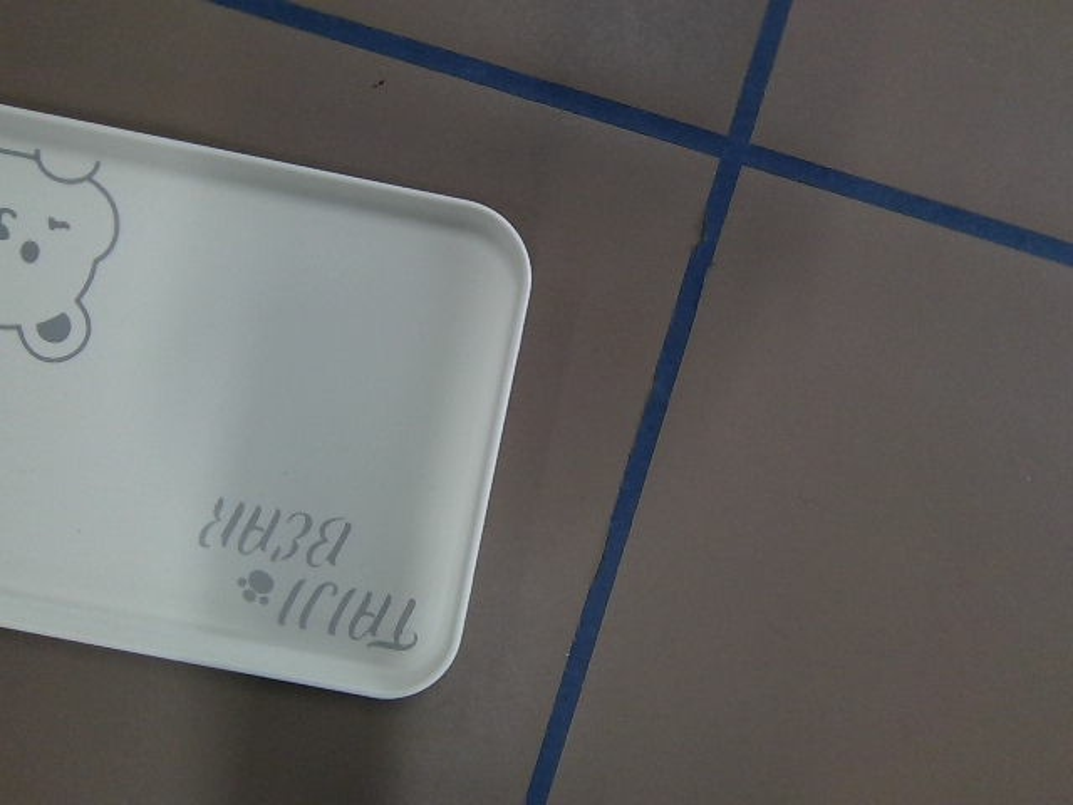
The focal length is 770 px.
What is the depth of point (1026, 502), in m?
0.362
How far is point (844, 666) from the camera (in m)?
0.365
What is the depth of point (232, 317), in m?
0.344
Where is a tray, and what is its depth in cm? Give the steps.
Pixel: (259, 353)
Opposite edges: (175, 658), (272, 162)
Size in the image = sqrt((272 - 175)^2 + (658 - 162)^2) = 505 px
Physical size ≈ 22.5 cm
Depth = focal length * physical size / size in the image = 770 * 22.5 / 505 = 34.3 cm
